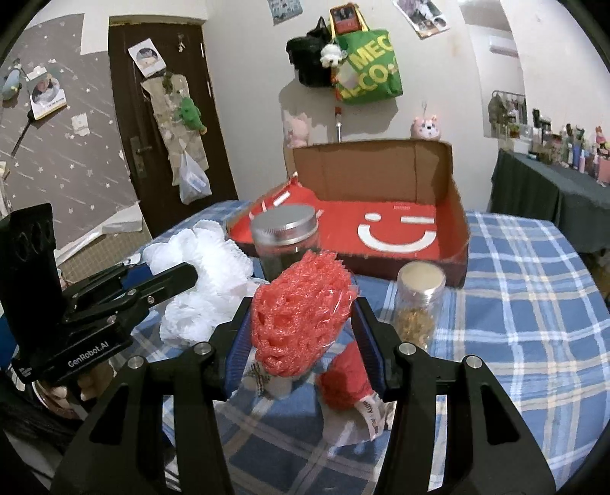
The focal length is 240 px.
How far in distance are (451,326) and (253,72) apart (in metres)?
1.700

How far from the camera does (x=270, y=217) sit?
199 millimetres

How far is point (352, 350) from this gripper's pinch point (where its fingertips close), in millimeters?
84

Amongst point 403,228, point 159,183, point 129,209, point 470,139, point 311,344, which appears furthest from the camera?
point 159,183

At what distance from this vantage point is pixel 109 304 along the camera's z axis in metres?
0.105

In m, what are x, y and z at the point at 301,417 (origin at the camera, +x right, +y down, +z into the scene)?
(-0.001, 0.143, 0.154)

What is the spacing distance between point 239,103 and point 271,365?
1754 mm

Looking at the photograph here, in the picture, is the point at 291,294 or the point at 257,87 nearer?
the point at 291,294

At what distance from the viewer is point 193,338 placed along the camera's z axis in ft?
0.454

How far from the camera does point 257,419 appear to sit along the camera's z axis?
15.6 cm

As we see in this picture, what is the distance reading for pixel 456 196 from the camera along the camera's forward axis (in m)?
0.298

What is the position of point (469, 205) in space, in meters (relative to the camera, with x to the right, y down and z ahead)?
(0.968, -0.216, 1.105)

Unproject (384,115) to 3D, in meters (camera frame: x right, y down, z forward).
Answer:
(0.443, -0.699, 1.097)

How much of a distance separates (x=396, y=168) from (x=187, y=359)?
1.602 feet

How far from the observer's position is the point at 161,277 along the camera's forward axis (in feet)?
0.440

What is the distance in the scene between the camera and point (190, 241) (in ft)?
0.529

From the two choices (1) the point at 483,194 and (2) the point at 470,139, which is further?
(1) the point at 483,194

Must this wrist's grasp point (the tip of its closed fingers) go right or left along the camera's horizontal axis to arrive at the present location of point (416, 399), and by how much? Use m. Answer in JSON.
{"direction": "right", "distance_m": 0.031}

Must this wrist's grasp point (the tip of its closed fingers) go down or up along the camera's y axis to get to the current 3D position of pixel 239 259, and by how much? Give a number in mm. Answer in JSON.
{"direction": "up", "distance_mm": 24}

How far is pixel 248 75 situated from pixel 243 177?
80.4cm

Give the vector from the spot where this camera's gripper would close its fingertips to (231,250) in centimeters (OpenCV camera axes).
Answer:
(-5.4, -3.1, 4.2)

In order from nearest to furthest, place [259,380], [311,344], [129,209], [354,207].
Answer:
[311,344], [259,380], [354,207], [129,209]

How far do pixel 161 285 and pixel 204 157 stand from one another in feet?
5.356

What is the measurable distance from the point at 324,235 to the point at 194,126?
1.409 m

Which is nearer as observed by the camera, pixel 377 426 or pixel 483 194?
pixel 377 426

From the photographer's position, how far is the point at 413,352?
7.0 cm

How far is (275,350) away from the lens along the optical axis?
98 millimetres
